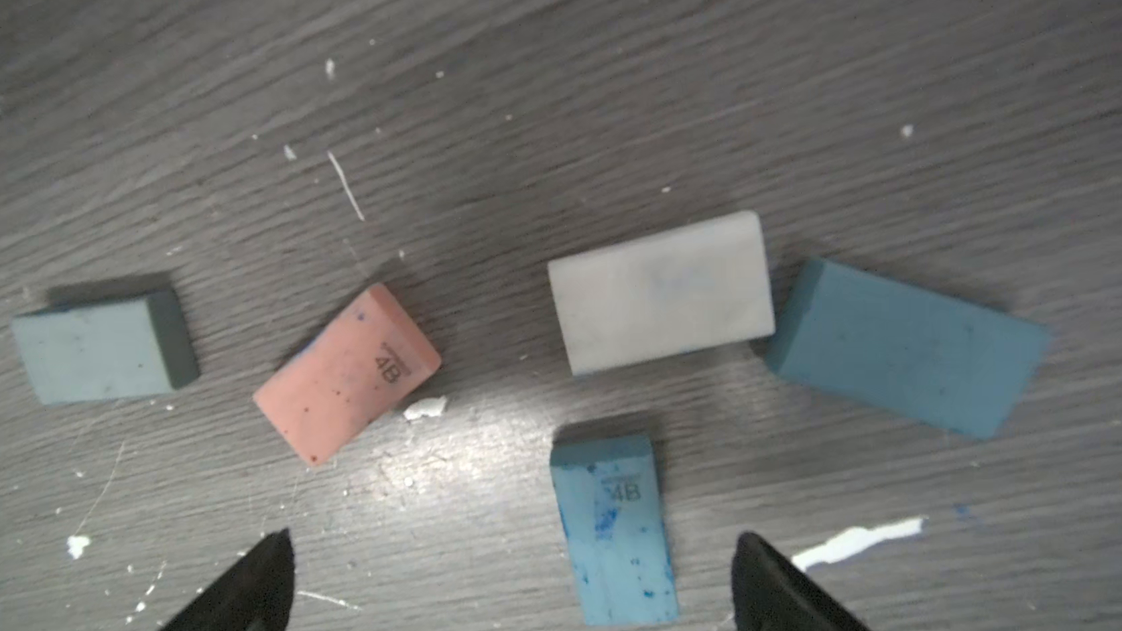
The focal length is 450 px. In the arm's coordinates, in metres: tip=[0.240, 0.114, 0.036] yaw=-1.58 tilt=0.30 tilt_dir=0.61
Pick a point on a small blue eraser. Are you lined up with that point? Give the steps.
Small blue eraser: pixel (617, 532)
Where the gripper would land: (543, 477)
Offset right in the image ≈ 0.019 m
Offset up in the image ≈ -0.007 m
Image right, in the arm's axes = (cos(yaw), sin(yaw)) = (cos(-1.58), sin(-1.58)) = (-0.009, -1.000)
Image up, in the arm's axes = (-sin(yaw), cos(yaw)) = (1.000, -0.009)
Move = offset right × image right + offset up × image up = 0.019 × (-0.009, -1.000) + (-0.007) × (1.000, -0.009) = (-0.007, -0.019) m
Target = tip + move = (0.240, 0.114) + (-0.007, -0.019) = (0.233, 0.095) m
Distance to move = √((-0.007)² + (-0.019)²) = 0.02025 m
Lined up (within 0.02 m)? 0.02025 ≥ 0.02, so no
